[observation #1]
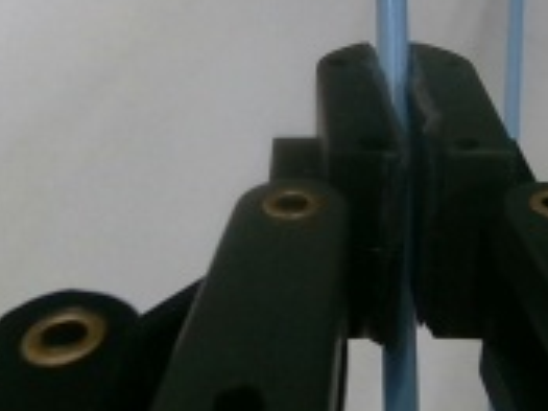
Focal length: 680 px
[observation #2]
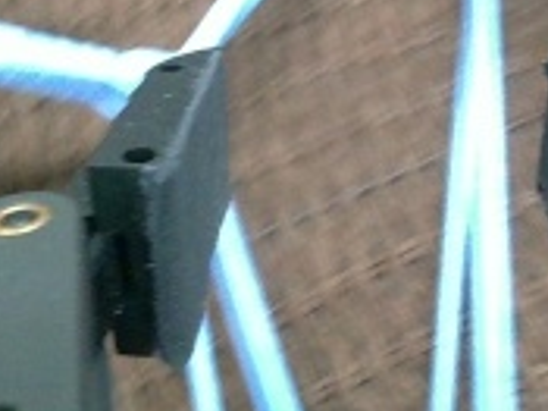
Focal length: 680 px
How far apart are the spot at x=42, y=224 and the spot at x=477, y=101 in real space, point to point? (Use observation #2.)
Roughly 190 millimeters.

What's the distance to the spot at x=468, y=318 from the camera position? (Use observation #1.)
Roughly 89 millimeters.

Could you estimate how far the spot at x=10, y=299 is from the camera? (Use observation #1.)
Roughly 268 millimeters.

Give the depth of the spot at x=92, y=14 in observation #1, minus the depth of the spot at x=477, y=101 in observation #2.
84 millimeters.

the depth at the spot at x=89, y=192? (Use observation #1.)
Roughly 285 millimeters.

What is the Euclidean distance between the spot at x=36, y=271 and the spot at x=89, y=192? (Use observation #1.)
Roughly 36 millimeters.

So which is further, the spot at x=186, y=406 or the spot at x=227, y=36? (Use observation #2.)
The spot at x=227, y=36.

